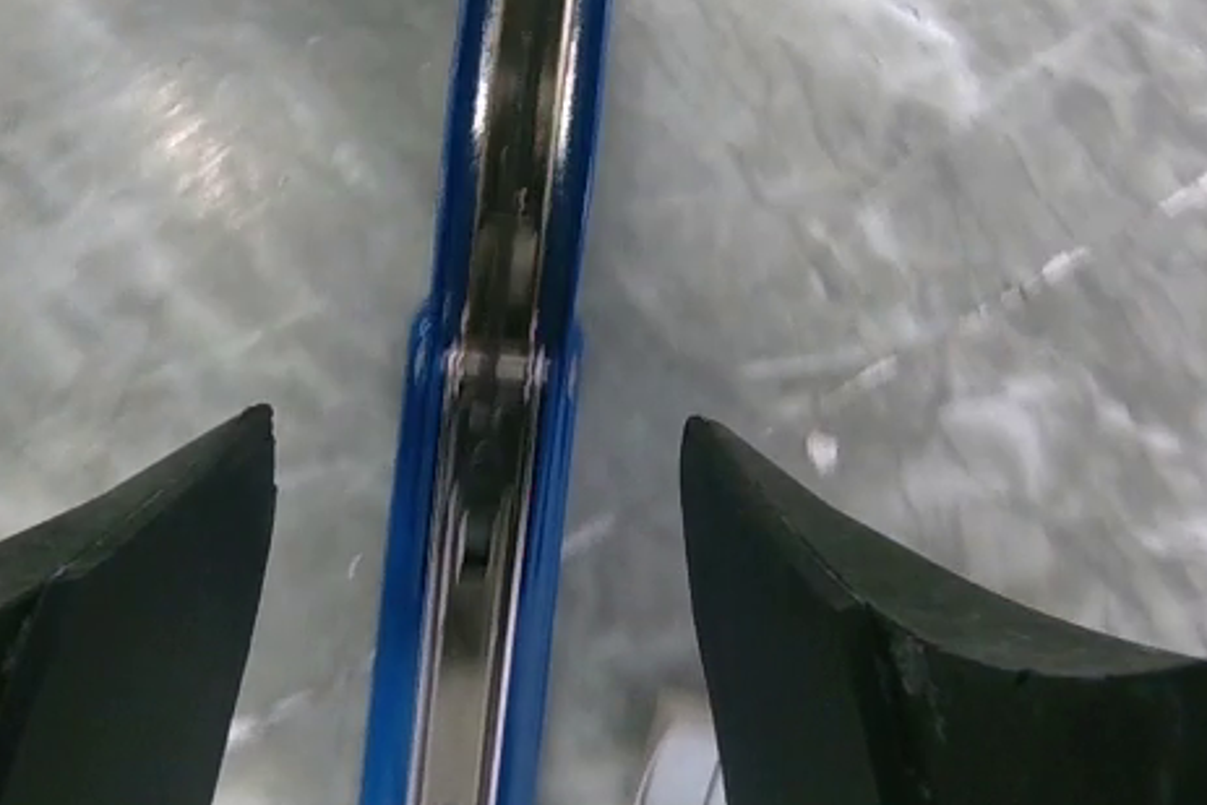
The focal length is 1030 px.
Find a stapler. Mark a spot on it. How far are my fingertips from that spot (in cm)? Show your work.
Where the fingertips would meet: pixel (471, 445), depth ≈ 14.9 cm
Stapler: pixel (504, 350), depth ≈ 18.6 cm
Ahead = object depth − fingertip depth = 18.6 − 14.9 = 3.7 cm
Right of the fingertips ≈ 0.5 cm
Down from the fingertips ≈ -1.3 cm
Total distance = √(ahead² + right² + down²) = √(3.7² + 0.5² + (-1.3)²) = 4.0 cm
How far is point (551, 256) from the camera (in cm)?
18.4
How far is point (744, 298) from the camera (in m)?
0.193
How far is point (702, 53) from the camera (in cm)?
18.4
